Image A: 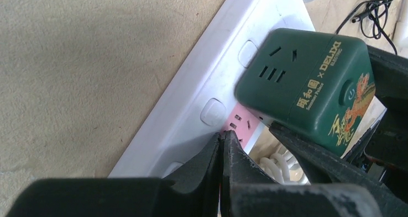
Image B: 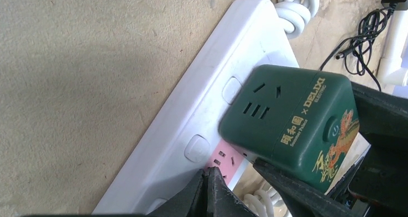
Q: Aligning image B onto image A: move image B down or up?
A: Up
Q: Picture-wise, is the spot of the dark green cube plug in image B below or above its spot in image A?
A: Below
